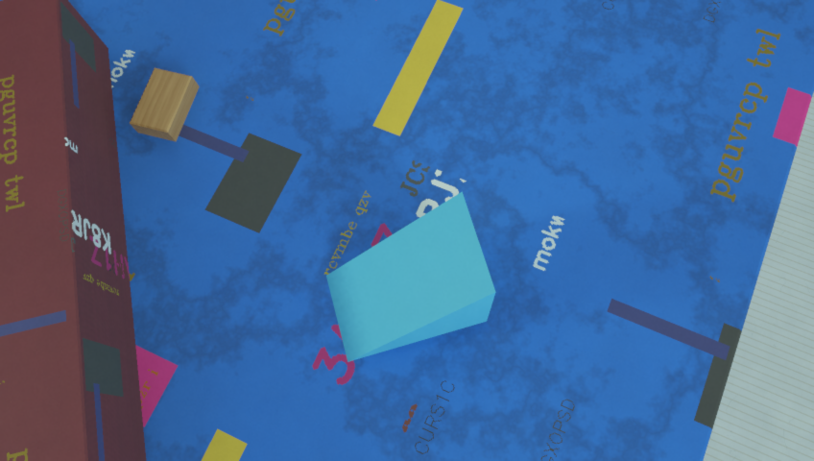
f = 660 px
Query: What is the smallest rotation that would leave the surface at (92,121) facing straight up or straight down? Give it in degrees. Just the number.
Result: 90
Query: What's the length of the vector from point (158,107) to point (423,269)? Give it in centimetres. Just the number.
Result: 17.5
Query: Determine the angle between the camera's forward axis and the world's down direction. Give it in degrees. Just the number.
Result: 19
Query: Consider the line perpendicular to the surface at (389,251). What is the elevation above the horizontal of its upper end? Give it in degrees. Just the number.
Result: 48
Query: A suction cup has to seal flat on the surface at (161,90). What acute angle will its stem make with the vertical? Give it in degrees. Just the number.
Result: 0
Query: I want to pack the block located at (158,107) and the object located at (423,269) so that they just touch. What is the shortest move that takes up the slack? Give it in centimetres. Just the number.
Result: 11.4
